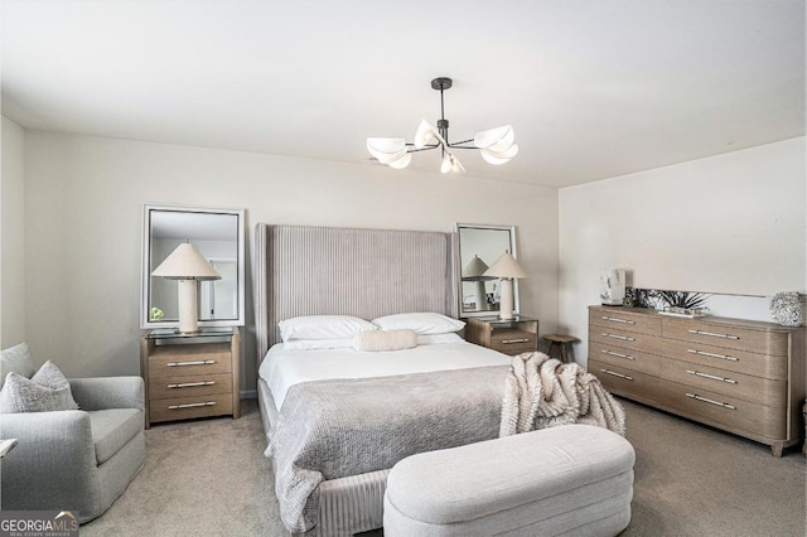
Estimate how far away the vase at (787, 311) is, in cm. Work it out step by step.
Endpoints: (787, 291), (787, 326)
Real size: about 25.8 cm
Apparent size = 326 - 291 = 35 px
Focal length: about 410 px
Depth = focal length * real size / apparent size = 410 * 25.8 / 35 = 302.2 cm
